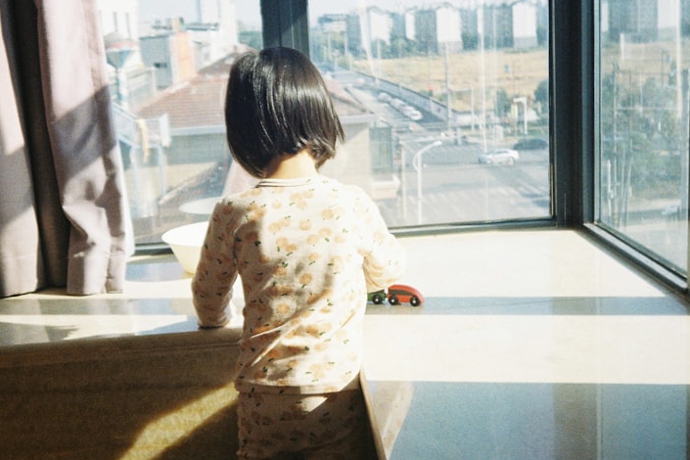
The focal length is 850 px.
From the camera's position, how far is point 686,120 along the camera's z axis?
1658 millimetres

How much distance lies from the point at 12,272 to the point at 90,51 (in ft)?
1.64

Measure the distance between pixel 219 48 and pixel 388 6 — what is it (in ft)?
1.40

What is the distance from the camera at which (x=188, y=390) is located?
4.78 ft

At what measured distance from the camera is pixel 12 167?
176cm

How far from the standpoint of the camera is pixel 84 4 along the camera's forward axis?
177 centimetres

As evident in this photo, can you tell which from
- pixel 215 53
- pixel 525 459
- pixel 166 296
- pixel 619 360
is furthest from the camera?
pixel 215 53

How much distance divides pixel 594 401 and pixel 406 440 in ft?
0.97

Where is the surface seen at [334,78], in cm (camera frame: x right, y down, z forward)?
(-3, -38, 214)

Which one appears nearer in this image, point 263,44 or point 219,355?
point 219,355

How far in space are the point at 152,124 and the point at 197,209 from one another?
0.24 meters

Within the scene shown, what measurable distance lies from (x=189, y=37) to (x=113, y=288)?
67 centimetres

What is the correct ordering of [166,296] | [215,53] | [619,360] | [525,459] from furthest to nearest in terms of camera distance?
[215,53]
[166,296]
[619,360]
[525,459]

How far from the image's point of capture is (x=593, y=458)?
1.14 m

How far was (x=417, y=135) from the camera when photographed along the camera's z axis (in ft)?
7.17

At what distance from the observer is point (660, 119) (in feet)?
5.81

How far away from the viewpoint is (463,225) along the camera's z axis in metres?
2.27

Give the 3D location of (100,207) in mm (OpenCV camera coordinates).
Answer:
(-532, -50, 1825)

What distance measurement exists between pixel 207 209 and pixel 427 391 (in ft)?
3.22

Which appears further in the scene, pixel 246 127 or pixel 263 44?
pixel 263 44

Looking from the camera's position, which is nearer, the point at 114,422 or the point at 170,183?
the point at 114,422

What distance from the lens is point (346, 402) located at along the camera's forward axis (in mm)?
1282

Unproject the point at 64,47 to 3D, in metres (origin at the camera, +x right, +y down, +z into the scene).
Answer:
(-0.59, -0.38, 1.74)
